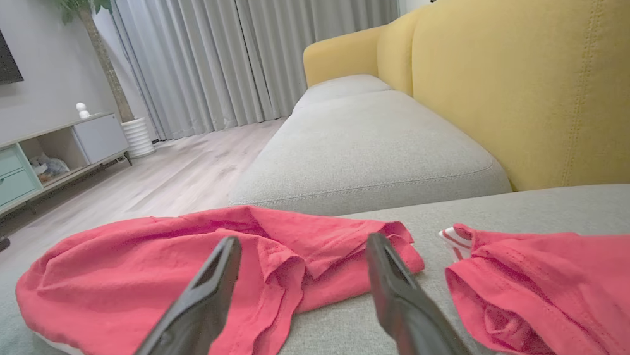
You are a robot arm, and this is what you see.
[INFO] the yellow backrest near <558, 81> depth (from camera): 18.8 inches
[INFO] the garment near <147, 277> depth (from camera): 9.5 inches
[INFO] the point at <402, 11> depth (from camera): 122.9 inches
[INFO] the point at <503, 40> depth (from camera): 24.4 inches
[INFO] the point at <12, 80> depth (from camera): 84.2 inches
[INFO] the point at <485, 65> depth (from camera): 27.7 inches
